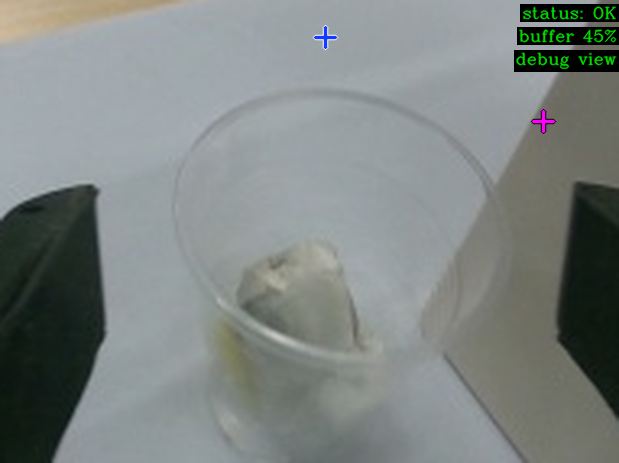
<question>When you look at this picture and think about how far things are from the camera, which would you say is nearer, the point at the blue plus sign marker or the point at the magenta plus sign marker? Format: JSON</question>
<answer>{"result": "point at the magenta plus sign marker"}</answer>
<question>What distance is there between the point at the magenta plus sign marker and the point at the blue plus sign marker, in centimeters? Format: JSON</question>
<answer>{"result_cm": 17.7}</answer>
